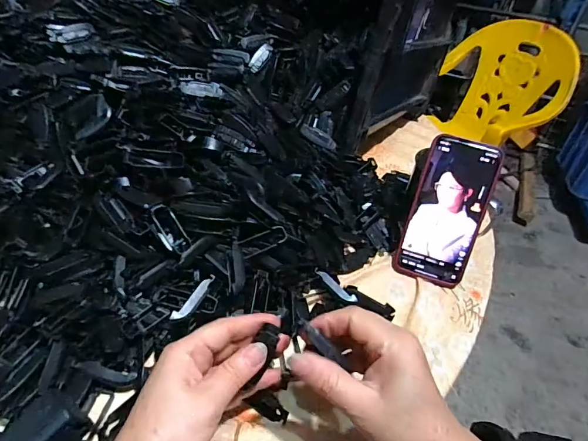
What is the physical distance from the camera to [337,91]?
512 mm

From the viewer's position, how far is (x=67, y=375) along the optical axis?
321 millimetres

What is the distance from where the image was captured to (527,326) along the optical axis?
4.889 ft

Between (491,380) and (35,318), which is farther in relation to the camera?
(491,380)

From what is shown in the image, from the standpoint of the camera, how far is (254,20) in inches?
23.21

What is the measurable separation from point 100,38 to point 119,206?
24.6cm

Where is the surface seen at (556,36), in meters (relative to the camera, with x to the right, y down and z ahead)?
(0.961, -0.674, 1.457)

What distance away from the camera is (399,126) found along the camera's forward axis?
0.758m

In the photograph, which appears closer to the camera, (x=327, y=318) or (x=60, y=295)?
(x=327, y=318)

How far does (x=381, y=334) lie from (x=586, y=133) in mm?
2223

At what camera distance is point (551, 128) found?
7.805ft

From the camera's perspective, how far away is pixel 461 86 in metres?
2.002

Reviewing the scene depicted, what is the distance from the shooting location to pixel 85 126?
42.6 centimetres

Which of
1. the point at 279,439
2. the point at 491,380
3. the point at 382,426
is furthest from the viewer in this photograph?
the point at 491,380

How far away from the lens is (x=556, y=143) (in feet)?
7.604

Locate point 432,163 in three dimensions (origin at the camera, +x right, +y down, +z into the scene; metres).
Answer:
(0.156, -0.064, 0.447)

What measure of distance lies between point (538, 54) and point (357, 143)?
4.470ft

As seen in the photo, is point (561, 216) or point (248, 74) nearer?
point (248, 74)

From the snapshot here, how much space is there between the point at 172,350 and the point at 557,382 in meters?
1.467

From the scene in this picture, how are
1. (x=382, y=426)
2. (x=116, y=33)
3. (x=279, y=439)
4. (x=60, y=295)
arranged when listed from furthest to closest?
(x=116, y=33), (x=60, y=295), (x=279, y=439), (x=382, y=426)

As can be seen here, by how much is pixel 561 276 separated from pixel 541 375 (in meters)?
0.555

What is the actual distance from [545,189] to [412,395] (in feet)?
7.816

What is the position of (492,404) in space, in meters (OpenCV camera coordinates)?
(0.608, 0.567, 1.220)
